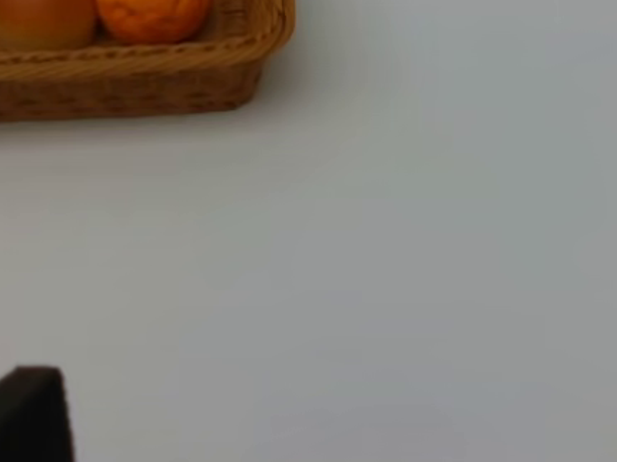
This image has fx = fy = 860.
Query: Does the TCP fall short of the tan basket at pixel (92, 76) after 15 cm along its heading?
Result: Yes
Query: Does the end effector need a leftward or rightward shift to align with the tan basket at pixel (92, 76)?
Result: Left
